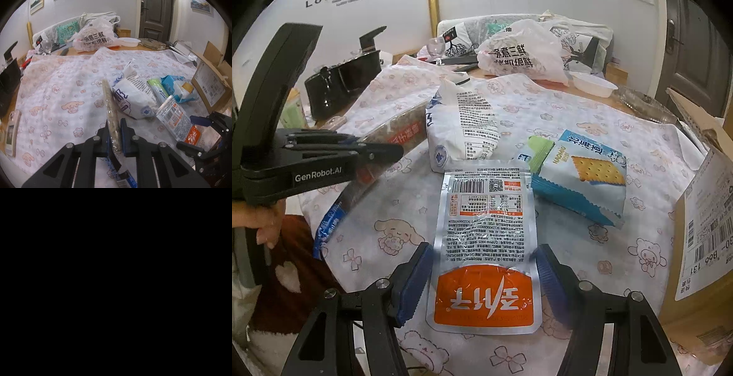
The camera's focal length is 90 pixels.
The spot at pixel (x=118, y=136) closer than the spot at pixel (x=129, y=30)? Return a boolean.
true
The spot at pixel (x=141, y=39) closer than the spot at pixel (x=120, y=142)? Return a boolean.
false
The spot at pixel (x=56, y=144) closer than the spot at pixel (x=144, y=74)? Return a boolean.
true
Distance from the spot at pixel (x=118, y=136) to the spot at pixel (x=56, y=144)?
11.7 cm
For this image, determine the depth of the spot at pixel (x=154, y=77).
24.4 cm
